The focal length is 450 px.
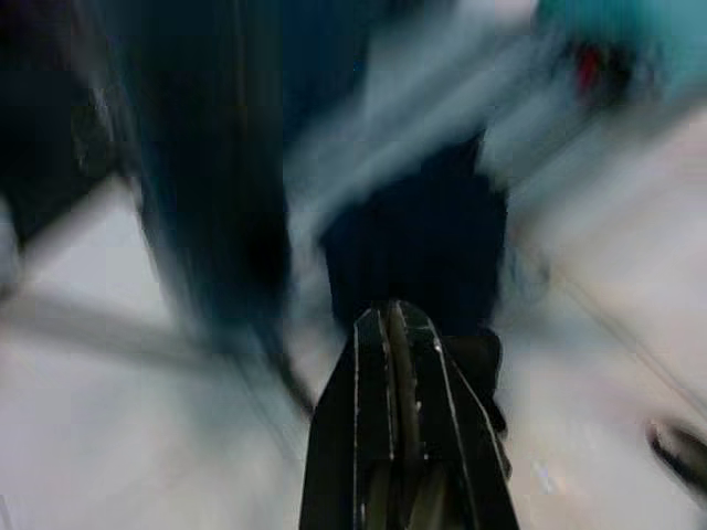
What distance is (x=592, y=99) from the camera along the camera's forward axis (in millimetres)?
837

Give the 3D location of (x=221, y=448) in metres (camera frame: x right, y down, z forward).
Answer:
(-0.227, 0.315, 0.756)

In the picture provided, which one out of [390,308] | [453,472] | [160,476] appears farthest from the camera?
[160,476]

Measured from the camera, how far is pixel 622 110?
828mm

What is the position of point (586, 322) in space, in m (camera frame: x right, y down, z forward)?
(0.362, 0.093, 0.697)

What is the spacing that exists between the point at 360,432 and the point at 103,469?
91.6 cm

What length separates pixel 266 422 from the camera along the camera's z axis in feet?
2.467

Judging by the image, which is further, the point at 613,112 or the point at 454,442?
the point at 613,112

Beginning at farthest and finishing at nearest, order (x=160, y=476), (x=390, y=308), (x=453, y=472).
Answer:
1. (x=160, y=476)
2. (x=390, y=308)
3. (x=453, y=472)

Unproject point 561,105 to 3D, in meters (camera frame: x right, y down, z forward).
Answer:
(0.396, -0.304, 0.853)

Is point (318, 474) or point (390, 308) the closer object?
point (318, 474)

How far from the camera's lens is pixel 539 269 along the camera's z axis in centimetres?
76.8

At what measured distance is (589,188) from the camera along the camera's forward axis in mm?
809

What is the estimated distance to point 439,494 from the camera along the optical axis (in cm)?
6.3

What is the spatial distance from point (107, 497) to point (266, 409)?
32.0 centimetres

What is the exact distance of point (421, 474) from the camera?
6.4 centimetres

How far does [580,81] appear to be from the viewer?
0.847m

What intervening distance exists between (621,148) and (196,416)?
915 mm

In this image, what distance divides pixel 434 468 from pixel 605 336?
72.1 centimetres

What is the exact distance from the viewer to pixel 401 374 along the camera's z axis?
7.6 centimetres

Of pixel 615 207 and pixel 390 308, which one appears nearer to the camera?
pixel 390 308

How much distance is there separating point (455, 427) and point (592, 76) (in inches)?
37.06

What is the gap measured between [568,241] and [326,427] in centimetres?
80.7
